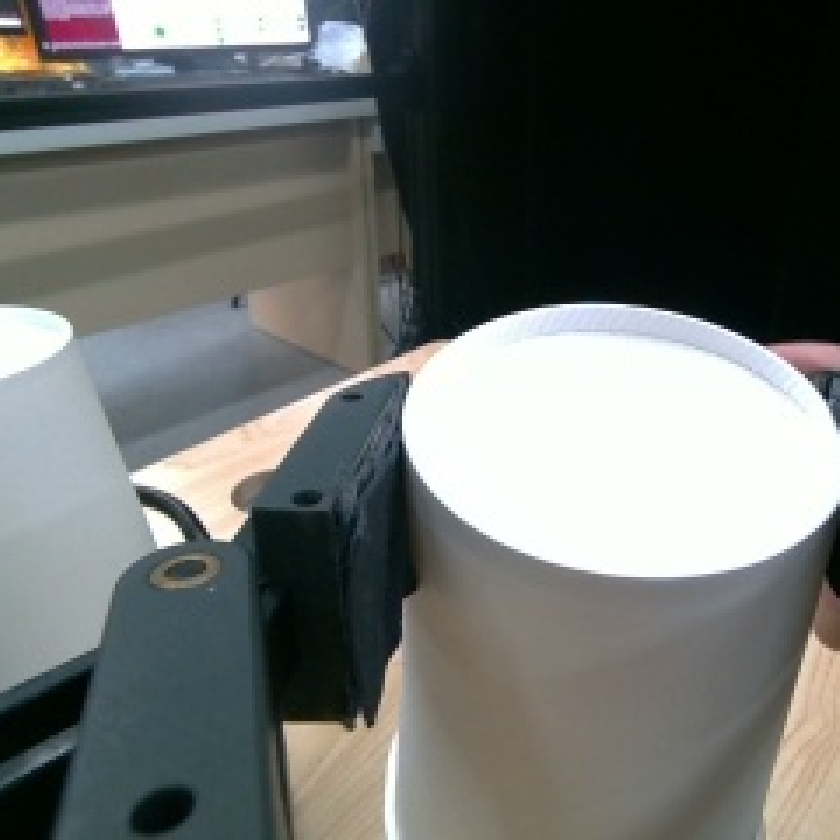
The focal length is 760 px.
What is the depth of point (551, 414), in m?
0.100
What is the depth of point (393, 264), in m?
1.964
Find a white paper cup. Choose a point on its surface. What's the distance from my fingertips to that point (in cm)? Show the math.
Where the fingertips would meet: at (606, 433), depth ≈ 11.2 cm
White paper cup: at (628, 460), depth ≈ 9.4 cm
Ahead = object depth - fingertip depth = 9.4 - 11.2 = -1.8 cm
Right of the fingertips ≈ 0.1 cm
Down from the fingertips ≈ 0.3 cm
Total distance = √(ahead² + right² + down²) = √((-1.8)² + 0.1² + 0.3²) = 1.8 cm
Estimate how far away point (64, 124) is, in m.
1.022
